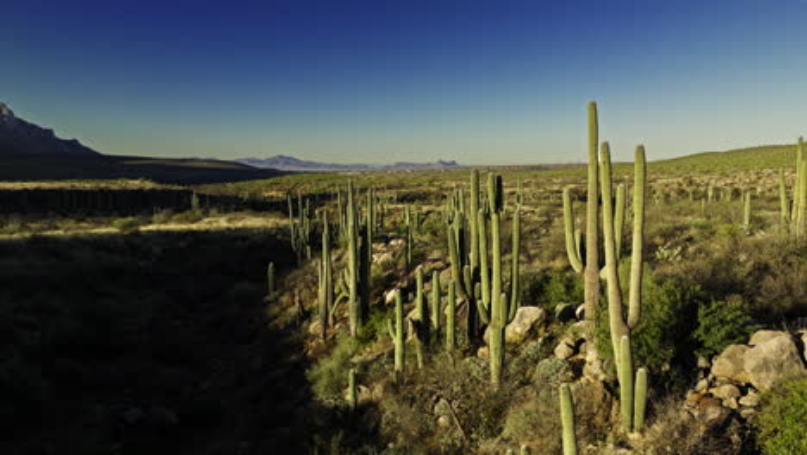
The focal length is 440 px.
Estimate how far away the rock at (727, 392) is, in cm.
535.9
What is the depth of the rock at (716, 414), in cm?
505.5
